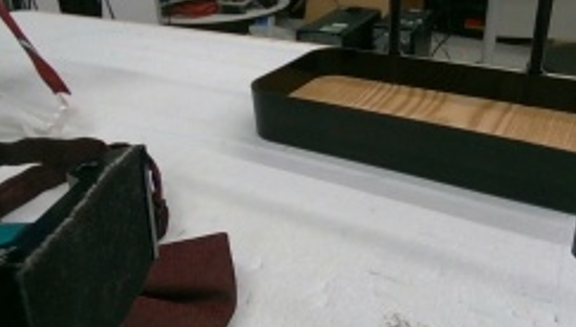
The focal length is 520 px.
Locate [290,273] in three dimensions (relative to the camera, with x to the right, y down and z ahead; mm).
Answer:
(1, 42, 200)

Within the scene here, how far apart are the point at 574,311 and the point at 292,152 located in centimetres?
16.0

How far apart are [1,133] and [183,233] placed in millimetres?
178

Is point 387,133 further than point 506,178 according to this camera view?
Yes

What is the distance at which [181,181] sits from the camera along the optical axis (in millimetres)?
267

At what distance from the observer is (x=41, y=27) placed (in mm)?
587

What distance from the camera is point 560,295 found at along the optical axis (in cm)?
18.1

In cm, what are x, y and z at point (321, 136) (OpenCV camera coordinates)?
(1.8, -1.5, 28.0)

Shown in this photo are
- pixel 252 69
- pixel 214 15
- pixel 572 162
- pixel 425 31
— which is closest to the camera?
pixel 572 162

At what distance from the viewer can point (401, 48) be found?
1729mm

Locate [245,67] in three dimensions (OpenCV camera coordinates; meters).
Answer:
(-0.035, -0.079, 0.424)

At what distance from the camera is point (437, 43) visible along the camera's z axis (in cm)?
262.5

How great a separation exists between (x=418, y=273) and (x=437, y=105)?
0.481 ft

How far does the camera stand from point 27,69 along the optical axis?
447 millimetres

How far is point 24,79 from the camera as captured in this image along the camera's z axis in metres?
0.42

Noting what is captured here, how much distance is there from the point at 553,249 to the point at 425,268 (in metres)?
0.05

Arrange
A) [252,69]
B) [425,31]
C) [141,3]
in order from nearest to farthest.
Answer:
[252,69]
[425,31]
[141,3]

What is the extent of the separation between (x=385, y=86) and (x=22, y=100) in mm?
262

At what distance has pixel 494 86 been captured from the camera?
1.023ft

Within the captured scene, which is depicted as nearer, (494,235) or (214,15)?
(494,235)

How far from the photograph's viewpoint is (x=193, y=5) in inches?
113.31

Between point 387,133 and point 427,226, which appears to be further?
point 387,133
